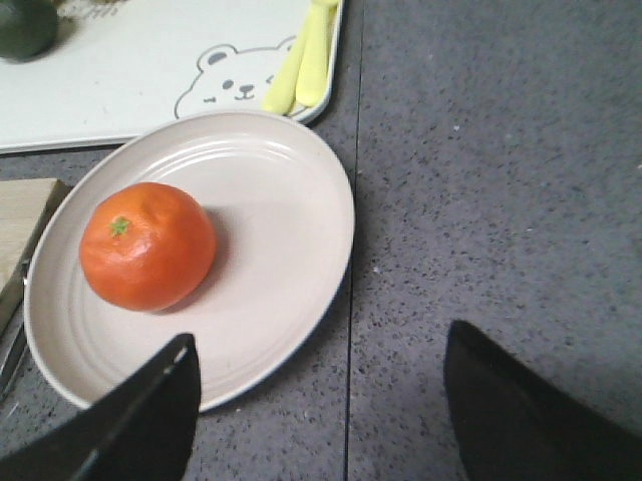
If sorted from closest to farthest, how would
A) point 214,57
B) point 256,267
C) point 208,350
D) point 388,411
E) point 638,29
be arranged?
point 388,411 < point 208,350 < point 256,267 < point 638,29 < point 214,57

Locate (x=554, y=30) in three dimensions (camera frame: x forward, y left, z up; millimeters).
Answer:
(343, -163, 137)

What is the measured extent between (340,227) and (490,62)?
0.171 m

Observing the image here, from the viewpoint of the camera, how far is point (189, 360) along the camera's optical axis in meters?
0.102

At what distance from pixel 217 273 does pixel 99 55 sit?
282mm

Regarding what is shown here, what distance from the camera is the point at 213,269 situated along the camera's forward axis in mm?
298

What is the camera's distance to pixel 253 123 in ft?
1.084

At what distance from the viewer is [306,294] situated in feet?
0.869

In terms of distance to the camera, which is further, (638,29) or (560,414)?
(638,29)

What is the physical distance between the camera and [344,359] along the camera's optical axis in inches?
9.86

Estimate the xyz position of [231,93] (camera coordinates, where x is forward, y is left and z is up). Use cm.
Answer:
(38.2, 6.7, 10.4)

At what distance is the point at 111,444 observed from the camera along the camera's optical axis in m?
0.071

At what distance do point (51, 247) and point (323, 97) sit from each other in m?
0.200

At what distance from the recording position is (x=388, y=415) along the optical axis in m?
0.231

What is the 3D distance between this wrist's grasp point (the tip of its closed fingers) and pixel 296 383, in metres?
0.141

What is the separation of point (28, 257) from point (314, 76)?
229 mm

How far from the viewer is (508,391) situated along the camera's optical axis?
8.3 centimetres

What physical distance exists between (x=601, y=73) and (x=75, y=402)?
354 mm

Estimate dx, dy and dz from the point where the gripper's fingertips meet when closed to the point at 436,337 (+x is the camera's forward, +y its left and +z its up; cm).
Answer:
(12.9, -5.6, -2.2)

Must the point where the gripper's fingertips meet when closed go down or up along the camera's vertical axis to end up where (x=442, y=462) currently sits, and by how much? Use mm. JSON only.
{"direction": "down", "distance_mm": 69}

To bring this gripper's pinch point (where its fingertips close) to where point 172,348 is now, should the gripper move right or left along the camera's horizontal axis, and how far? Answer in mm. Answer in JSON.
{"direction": "left", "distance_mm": 33}

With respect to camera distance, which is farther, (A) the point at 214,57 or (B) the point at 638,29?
(A) the point at 214,57

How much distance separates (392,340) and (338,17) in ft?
0.848

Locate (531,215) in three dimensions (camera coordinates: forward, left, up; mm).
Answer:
(269, -116, 7)

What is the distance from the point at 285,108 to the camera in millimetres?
352

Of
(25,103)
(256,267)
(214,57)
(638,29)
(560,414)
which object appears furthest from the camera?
(25,103)

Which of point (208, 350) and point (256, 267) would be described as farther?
point (256, 267)
